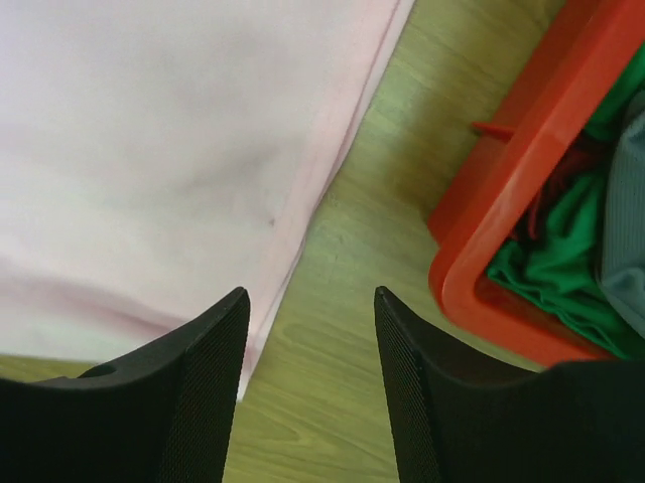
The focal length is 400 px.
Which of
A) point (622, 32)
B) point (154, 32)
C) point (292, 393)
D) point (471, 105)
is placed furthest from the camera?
point (292, 393)

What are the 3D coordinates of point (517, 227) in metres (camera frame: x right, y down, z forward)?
(0.089, -0.007, 0.182)

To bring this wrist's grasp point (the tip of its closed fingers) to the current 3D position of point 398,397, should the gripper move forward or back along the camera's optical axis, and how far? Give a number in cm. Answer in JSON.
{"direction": "back", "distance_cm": 4.5}

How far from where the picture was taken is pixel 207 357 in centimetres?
9.8

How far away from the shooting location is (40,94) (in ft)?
0.594

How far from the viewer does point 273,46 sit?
18.1 centimetres

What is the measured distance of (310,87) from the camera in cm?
18.9

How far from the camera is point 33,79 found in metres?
0.179

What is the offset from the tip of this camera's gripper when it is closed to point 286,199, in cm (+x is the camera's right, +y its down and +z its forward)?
(-1.4, -4.3, 5.9)

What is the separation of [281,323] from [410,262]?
0.277 ft

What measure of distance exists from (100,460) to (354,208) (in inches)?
6.74

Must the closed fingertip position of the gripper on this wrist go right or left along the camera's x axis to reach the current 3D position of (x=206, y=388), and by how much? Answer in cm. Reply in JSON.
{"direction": "left", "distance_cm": 2.3}

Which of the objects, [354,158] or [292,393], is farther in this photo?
[292,393]

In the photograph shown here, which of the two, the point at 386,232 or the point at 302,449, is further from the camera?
the point at 302,449

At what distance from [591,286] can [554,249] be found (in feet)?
0.080

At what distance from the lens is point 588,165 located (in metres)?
0.165

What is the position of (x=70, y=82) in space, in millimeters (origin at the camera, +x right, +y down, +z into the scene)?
(-118, -75, 180)

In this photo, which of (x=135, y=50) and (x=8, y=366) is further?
(x=8, y=366)

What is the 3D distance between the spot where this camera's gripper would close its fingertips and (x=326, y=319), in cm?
9.3

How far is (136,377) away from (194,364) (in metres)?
0.020

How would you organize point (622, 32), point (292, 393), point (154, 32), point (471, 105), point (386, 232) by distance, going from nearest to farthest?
1. point (622, 32)
2. point (154, 32)
3. point (471, 105)
4. point (386, 232)
5. point (292, 393)

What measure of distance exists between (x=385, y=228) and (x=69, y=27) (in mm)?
177

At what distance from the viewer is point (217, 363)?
0.348 feet

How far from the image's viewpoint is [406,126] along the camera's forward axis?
20.0 cm

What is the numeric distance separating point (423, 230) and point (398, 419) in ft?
0.436

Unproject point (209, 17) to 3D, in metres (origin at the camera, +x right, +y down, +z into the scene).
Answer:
(-0.052, -0.101, 0.175)

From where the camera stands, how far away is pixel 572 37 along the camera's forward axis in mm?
159
